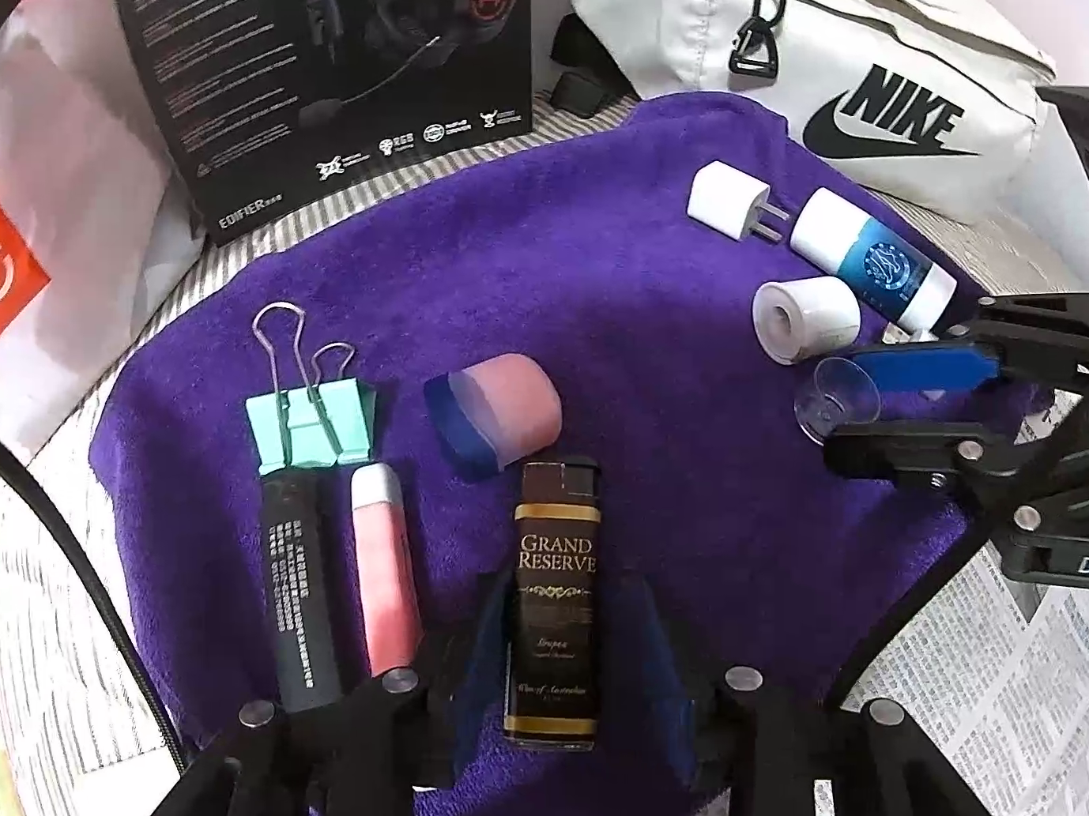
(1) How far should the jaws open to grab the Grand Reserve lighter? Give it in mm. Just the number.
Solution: 21
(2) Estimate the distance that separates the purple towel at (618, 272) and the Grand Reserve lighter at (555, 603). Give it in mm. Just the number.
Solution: 132
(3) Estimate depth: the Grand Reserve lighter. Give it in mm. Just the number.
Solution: 117
